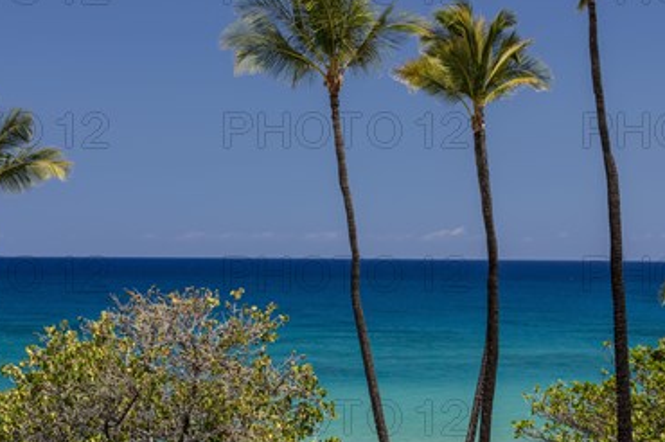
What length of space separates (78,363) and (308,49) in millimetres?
11130

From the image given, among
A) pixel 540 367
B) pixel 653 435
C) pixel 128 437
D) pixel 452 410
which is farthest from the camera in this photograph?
pixel 540 367

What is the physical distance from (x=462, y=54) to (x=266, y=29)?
5.15 m

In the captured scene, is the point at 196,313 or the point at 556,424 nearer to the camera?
the point at 196,313

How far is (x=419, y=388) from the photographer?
68090mm

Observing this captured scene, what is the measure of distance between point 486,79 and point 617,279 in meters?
5.21

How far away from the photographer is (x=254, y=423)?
566 inches

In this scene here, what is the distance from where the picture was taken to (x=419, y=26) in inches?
900

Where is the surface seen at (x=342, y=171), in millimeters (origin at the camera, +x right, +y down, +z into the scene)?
(232, -1141, 23367)

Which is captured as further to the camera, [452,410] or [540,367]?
[540,367]

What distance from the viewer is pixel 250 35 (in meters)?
23.4

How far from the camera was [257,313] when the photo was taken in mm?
15181

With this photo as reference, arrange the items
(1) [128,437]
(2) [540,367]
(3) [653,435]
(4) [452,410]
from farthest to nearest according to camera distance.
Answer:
1. (2) [540,367]
2. (4) [452,410]
3. (3) [653,435]
4. (1) [128,437]

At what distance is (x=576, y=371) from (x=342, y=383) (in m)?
19.5

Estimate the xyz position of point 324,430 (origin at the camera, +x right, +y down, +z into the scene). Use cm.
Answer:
(-36, 1001, 4914)

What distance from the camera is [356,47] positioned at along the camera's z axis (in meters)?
23.1

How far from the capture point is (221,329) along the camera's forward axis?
14.8 m

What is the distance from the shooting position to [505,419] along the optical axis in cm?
5564

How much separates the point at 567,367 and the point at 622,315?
64211 millimetres

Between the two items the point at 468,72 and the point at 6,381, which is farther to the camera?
the point at 6,381

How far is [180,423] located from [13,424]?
2162 millimetres

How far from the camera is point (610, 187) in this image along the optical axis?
17429 millimetres

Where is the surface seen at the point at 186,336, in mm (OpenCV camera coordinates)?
(-2054, 1627, 14542)
